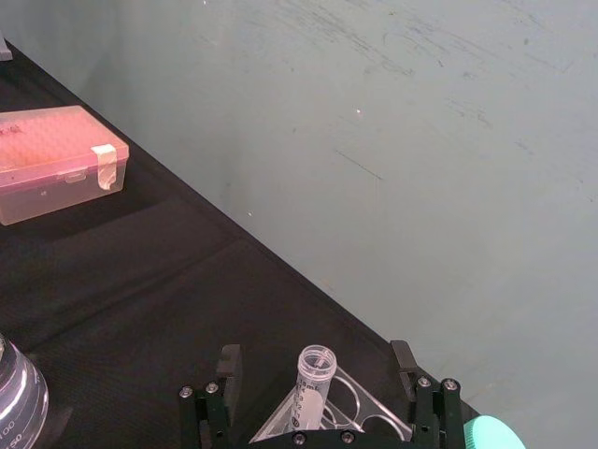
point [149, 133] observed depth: 38.8 in.
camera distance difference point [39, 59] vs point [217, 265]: 30.8 in.
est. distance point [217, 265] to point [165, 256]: 1.9 in.
